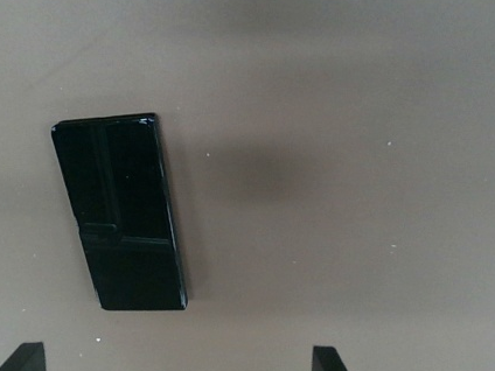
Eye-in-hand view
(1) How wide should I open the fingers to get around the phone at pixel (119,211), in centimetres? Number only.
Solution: 7.1
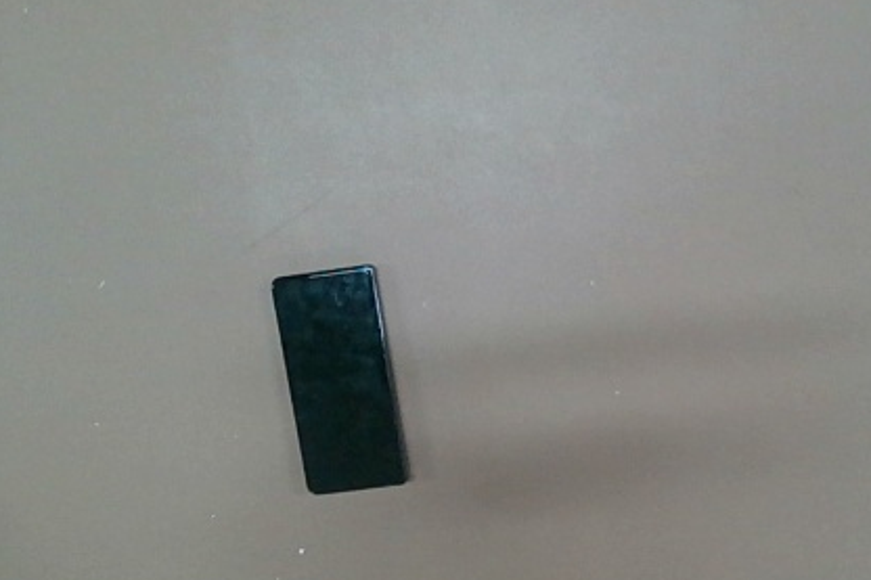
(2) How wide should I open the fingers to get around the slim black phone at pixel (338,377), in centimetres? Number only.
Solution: 7.2
